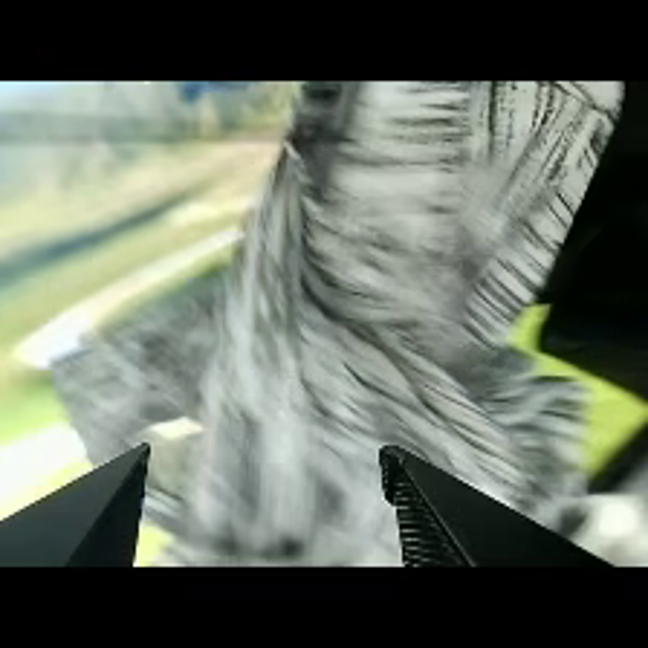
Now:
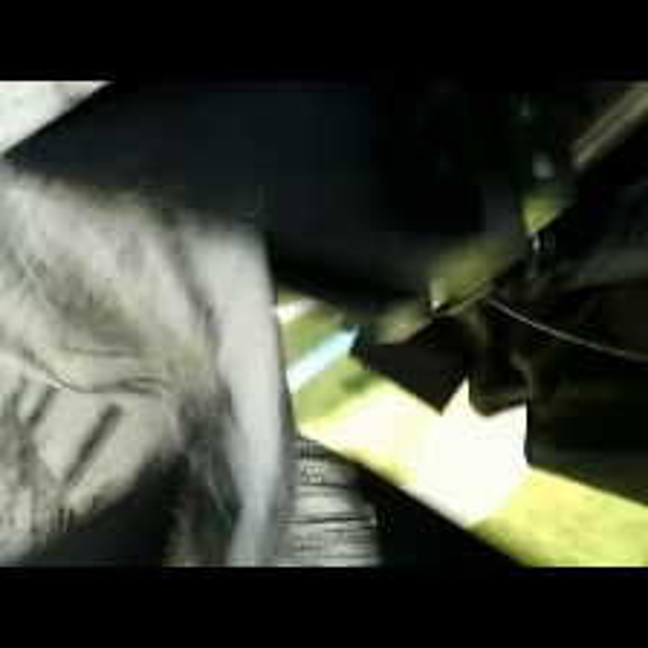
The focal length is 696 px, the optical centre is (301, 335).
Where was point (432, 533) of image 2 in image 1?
on the gripper
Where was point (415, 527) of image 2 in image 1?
on the gripper
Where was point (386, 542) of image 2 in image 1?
on the gripper
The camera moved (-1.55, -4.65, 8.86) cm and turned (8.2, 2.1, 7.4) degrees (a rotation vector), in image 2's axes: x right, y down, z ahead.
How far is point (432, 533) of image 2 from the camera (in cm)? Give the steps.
Same point in image 1: it moves with the camera, so can't triangulate
Depth ~ 11.5 cm
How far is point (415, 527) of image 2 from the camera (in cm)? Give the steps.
Same point in image 1: it moves with the camera, so can't triangulate
Depth ~ 11.7 cm
